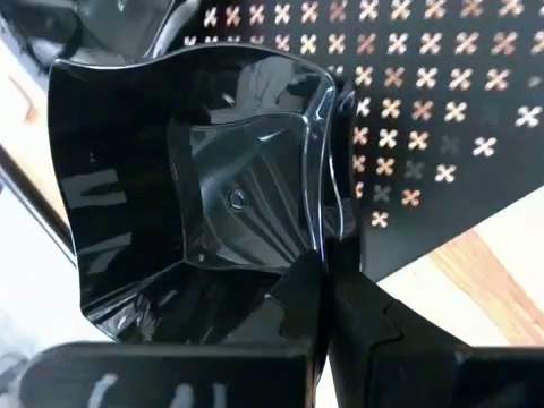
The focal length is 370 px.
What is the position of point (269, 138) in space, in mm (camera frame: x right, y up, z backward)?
(-1, 25, -142)

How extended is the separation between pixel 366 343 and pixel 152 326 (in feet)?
0.310

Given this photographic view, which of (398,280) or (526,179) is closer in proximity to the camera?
(526,179)

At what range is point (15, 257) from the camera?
7.564 feet

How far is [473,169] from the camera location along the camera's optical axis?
0.134m

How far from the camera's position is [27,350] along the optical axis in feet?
8.602

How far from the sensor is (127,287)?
14.1cm

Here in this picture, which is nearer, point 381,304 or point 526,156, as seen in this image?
point 381,304

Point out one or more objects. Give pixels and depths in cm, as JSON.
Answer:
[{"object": "glossy black wavy-rimmed square plate", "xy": [204, 186], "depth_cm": 15.6}]

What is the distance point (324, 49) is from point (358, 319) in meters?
0.113

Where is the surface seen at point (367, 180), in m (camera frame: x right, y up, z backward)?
(0.040, 0.010, -0.153)

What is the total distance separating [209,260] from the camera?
0.157 meters

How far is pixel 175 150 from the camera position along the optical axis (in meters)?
0.152

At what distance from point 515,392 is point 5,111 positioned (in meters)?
0.497

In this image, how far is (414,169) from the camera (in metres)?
0.143

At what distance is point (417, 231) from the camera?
0.494 feet

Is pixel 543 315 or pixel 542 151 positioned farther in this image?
pixel 543 315

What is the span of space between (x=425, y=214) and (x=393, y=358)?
10.6 centimetres
